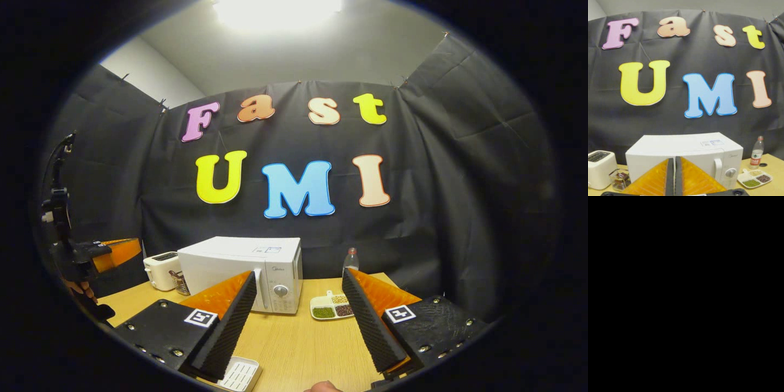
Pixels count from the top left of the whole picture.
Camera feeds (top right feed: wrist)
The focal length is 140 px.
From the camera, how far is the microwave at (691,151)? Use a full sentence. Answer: The microwave at (691,151) appears at a camera distance of 43.2 cm.
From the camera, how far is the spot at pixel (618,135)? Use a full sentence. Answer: The spot at pixel (618,135) appears at a camera distance of 73.5 cm.
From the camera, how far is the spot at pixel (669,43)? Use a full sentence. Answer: The spot at pixel (669,43) appears at a camera distance of 90.6 cm.
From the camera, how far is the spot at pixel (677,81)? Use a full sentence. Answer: The spot at pixel (677,81) appears at a camera distance of 85.8 cm.
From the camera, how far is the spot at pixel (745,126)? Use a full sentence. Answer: The spot at pixel (745,126) appears at a camera distance of 84.9 cm.
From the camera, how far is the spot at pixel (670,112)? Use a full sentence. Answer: The spot at pixel (670,112) appears at a camera distance of 81.6 cm.
